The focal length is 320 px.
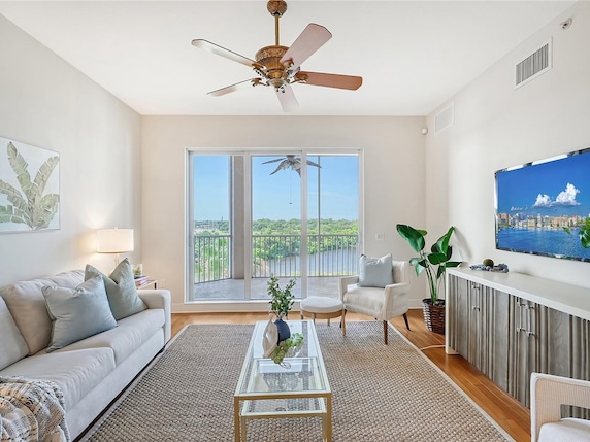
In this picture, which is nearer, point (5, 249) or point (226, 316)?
point (5, 249)

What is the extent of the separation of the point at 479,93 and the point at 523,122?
32.8 inches

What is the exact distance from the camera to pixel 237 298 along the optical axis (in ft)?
16.1

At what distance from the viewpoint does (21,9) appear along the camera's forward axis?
2.31 meters

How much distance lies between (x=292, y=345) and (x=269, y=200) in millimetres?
2860

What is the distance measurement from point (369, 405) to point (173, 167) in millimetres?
3917

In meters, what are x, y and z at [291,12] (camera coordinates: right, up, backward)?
(-0.03, 1.51, -2.36)

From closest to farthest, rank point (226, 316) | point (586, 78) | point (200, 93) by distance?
point (586, 78)
point (200, 93)
point (226, 316)

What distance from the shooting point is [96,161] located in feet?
11.8

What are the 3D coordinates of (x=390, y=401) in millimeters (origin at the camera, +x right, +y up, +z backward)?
(701, -1326, -2389)

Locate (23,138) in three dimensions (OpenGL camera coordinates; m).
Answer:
(-2.16, 0.66, -2.58)

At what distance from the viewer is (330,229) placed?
4.90 m

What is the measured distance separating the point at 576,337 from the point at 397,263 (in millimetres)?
2259

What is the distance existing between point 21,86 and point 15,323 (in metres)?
1.81

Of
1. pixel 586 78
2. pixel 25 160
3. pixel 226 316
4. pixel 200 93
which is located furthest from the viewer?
pixel 226 316

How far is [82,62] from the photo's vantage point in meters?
3.08

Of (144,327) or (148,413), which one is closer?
(148,413)

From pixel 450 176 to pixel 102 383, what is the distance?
13.5ft

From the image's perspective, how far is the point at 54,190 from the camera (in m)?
2.90

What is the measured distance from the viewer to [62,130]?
9.93ft

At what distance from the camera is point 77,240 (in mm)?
3255

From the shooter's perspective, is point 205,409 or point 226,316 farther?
point 226,316

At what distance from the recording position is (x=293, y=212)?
4.86m
